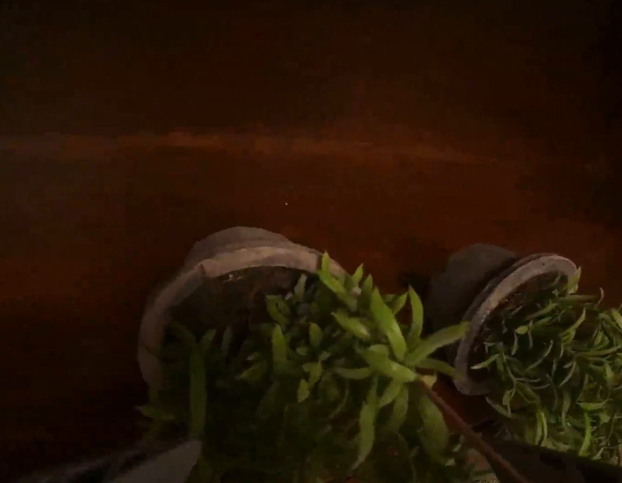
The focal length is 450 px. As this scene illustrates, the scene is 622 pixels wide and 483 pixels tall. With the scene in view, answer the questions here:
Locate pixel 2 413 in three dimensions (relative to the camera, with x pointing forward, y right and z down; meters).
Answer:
(0.181, -0.141, 0.073)

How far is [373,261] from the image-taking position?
1.096 feet

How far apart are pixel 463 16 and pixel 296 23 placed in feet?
0.486

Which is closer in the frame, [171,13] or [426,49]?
[171,13]

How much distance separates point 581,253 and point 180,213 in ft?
1.360

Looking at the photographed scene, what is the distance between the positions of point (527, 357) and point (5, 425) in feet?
0.830

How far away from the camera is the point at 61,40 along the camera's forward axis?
0.279 m

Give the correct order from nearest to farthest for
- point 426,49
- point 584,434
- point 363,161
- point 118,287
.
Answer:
point 584,434 → point 118,287 → point 426,49 → point 363,161

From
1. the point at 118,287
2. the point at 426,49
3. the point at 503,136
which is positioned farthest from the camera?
the point at 503,136

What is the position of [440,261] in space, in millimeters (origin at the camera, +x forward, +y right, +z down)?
(362, 107, 14)

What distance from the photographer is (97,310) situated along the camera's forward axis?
234 mm

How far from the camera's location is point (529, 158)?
1.855ft

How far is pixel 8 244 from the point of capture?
0.803 ft

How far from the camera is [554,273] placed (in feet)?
0.776

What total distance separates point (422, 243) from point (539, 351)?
0.570 feet

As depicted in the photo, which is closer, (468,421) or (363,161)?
(468,421)

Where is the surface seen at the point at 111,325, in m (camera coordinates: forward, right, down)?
(0.229, -0.106, 0.042)

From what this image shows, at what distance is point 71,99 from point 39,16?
61 millimetres

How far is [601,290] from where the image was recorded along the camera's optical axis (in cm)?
42.2

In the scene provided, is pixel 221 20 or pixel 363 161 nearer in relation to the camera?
pixel 221 20

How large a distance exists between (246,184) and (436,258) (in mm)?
163

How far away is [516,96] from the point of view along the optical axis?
0.474 meters

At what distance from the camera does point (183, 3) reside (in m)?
0.295
